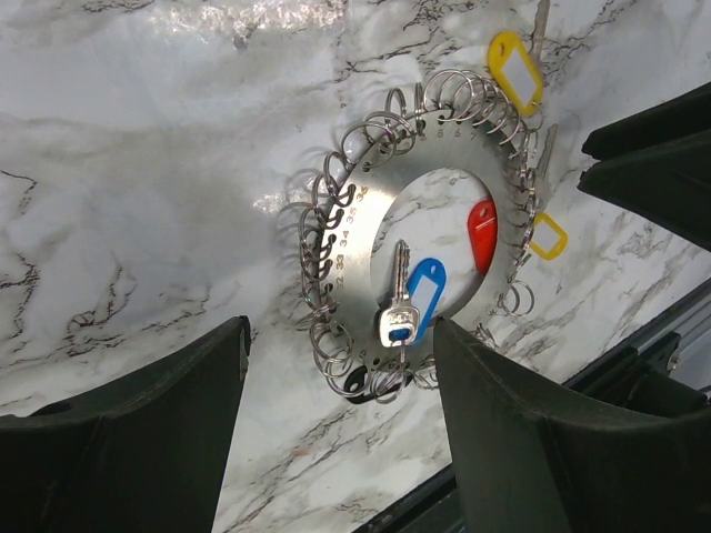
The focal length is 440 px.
The arm sets a ruler down so it separates the yellow tag at (512,67) from the silver key at (398,322). Which side of the ruler is the silver key at (398,322) on in the image, left or right?
Answer:
Left
If the robot clears objects from right to left in the image, which does it pick first, the yellow tag at (512,67) or the silver key at (398,322)?
Answer:
The yellow tag
Scanning this photo from bottom to top, which do you reach first, the yellow tag at (512,67) or the red tag at (482,224)?
Answer:
The red tag
Which has less clearance from the photo's top edge, the yellow tag at (512,67) or the silver key at (398,322)?
Answer:
The yellow tag
